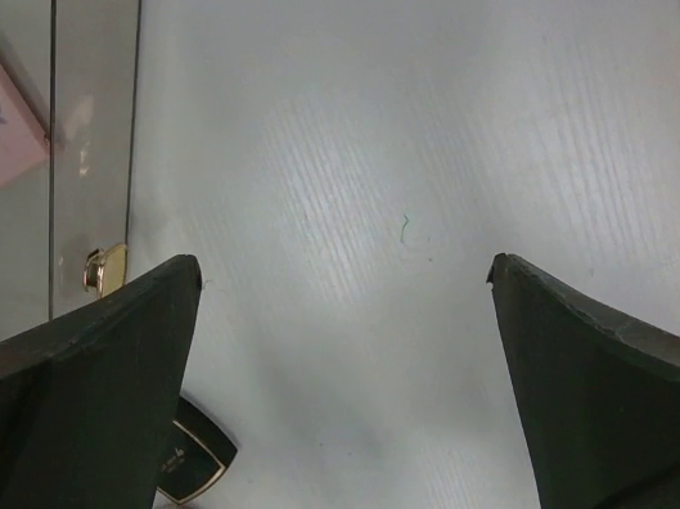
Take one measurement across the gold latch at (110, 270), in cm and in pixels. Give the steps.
Real size ≈ 2.3 cm
Endpoints: (85, 270), (126, 270)
Size in pixels = 126 - 85 = 41 px
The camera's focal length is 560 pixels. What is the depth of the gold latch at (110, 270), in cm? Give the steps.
Depth = focal length × real size / size in pixels = 560 × 2.3 / 41 = 31.4 cm
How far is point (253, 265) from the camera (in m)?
0.349
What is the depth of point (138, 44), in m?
0.322
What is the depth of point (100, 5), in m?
0.274
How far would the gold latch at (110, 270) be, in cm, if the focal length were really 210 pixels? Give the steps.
Depth = focal length × real size / size in pixels = 210 × 2.3 / 41 = 11.8 cm
